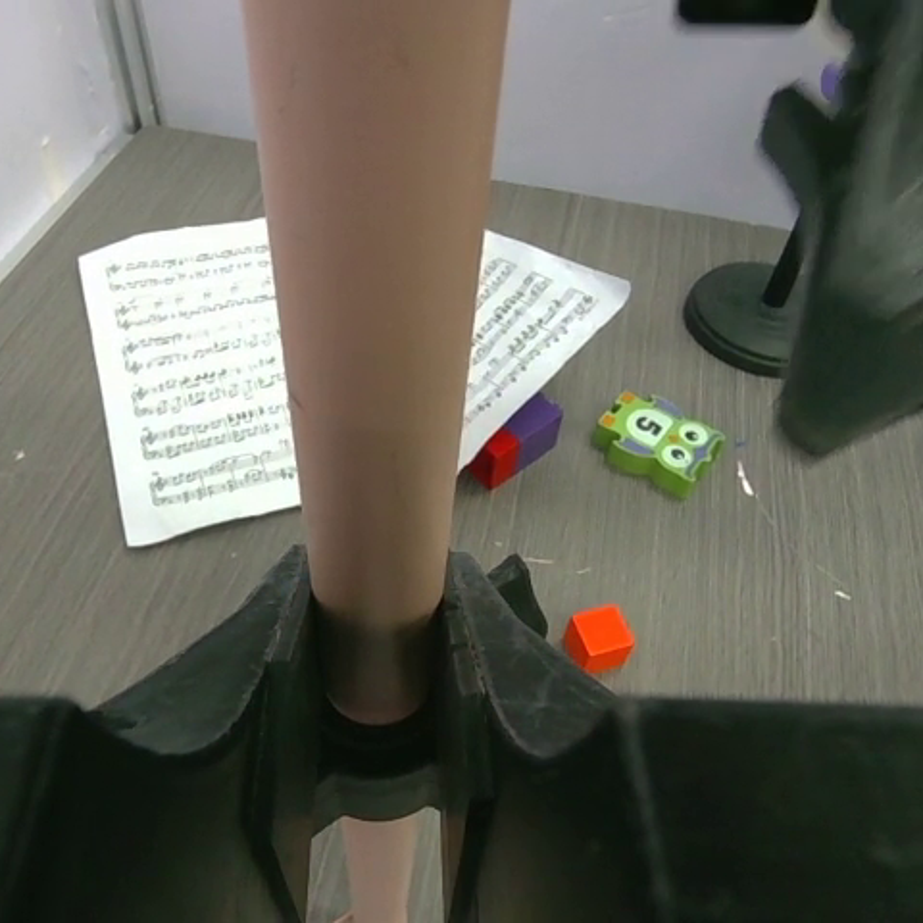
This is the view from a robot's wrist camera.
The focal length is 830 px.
fingertip distance (the pink round pole seen at (x=377, y=289)) (centimeters) = 8.2
